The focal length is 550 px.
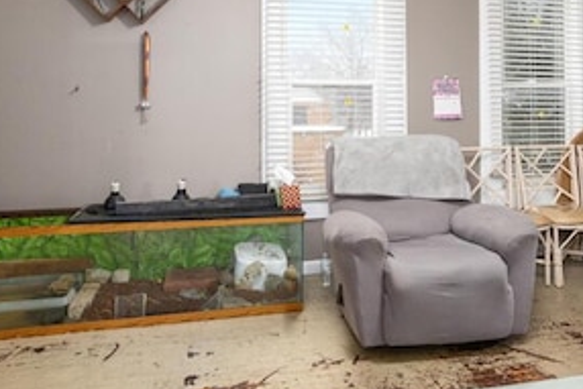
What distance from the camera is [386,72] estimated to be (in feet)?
12.6

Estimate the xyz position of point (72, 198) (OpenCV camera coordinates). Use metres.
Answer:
(-1.37, 0.00, 3.60)

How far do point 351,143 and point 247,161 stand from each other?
81cm

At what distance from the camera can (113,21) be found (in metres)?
3.49

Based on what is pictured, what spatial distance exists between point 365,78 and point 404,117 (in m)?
0.40

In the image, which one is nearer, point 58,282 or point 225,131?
point 58,282

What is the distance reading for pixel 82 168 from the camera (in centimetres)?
359

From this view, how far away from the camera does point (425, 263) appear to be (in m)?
2.63

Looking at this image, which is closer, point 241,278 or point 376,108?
point 241,278

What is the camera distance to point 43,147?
353 centimetres

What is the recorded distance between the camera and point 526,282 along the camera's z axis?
269cm

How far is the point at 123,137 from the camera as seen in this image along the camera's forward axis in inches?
142

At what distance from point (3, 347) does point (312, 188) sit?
2.00 meters

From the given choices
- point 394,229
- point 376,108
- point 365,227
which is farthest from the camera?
point 376,108

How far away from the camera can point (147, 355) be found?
282cm

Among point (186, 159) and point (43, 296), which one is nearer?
point (43, 296)

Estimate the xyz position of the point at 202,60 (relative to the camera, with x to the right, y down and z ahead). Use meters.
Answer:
(-0.58, -0.91, 3.62)

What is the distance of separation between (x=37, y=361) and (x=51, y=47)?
1843mm

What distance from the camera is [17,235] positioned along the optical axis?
3.02m

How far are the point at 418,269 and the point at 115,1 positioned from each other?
97.9 inches

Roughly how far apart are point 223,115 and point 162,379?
1753 millimetres

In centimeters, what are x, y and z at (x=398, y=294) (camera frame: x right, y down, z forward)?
(50, 45, 256)

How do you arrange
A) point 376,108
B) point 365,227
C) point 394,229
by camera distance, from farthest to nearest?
point 376,108 > point 394,229 > point 365,227
